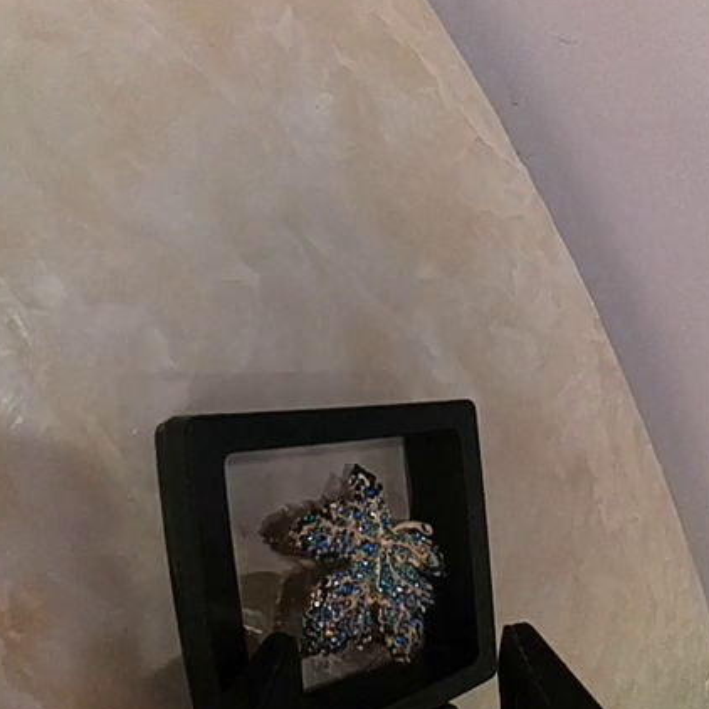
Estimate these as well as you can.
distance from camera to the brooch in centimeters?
11.1 centimeters.
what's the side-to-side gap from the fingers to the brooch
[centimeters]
Left 0.4 centimeters.
